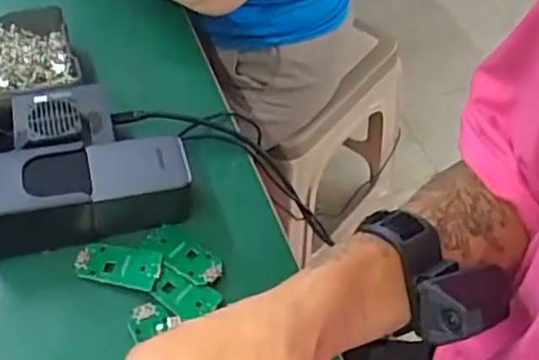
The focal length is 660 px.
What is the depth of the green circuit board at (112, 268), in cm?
48.9
